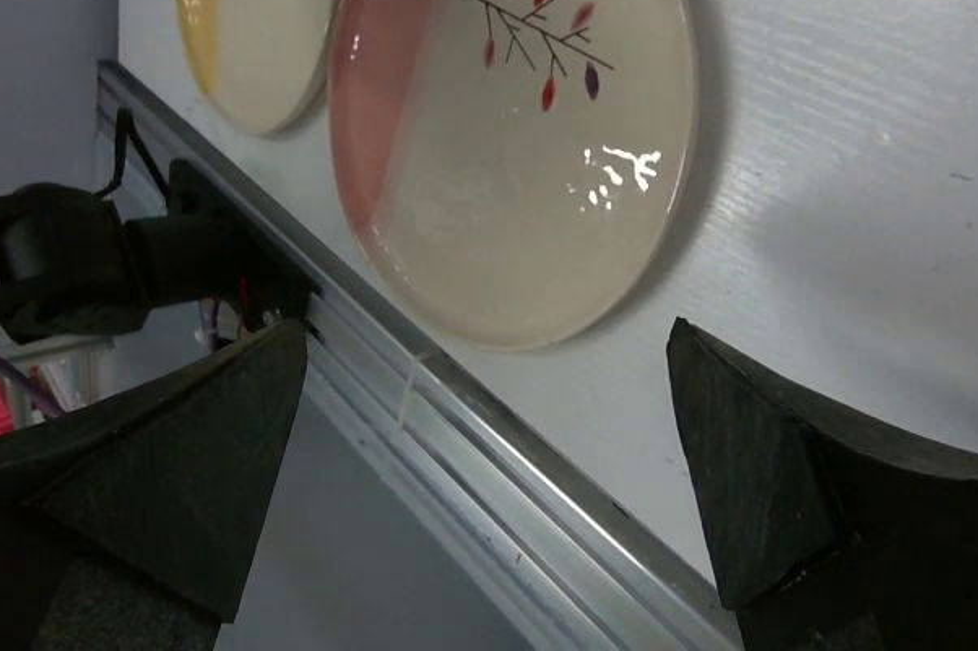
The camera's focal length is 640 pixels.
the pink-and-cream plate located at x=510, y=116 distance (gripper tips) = 5.5 inches.
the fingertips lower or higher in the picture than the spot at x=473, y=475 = Higher.
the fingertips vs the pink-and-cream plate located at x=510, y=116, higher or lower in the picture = Lower.
